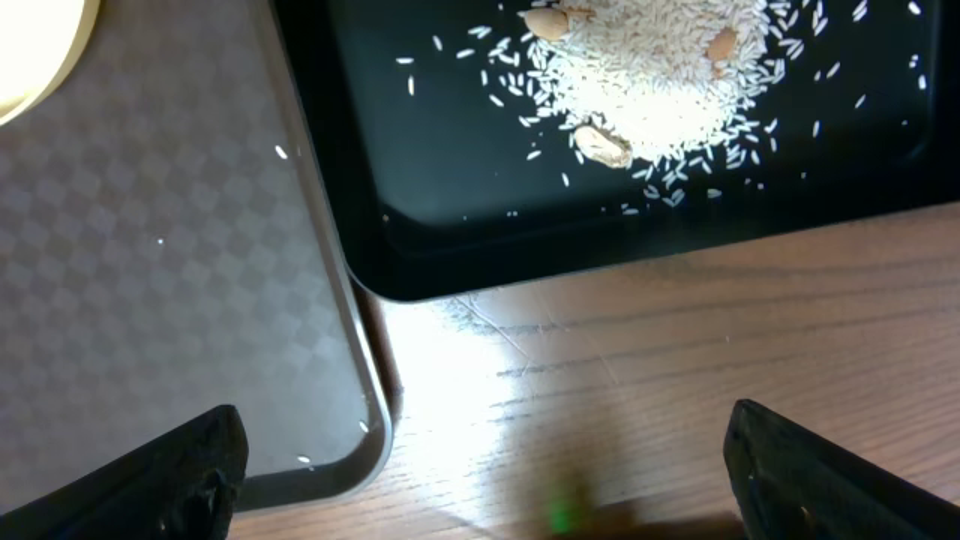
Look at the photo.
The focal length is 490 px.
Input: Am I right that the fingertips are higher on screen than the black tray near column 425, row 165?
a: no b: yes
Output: a: no
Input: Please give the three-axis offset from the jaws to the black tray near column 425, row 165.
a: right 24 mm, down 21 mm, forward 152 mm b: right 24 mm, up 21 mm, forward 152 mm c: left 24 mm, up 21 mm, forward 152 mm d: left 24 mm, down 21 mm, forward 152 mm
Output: c: left 24 mm, up 21 mm, forward 152 mm
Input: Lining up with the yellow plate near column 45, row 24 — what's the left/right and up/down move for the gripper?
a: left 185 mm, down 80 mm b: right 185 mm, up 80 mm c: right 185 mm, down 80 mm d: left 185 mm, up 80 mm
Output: d: left 185 mm, up 80 mm
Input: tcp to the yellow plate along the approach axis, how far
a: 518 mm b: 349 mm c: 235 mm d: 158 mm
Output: d: 158 mm
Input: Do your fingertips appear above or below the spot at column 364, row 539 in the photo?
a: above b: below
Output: a: above
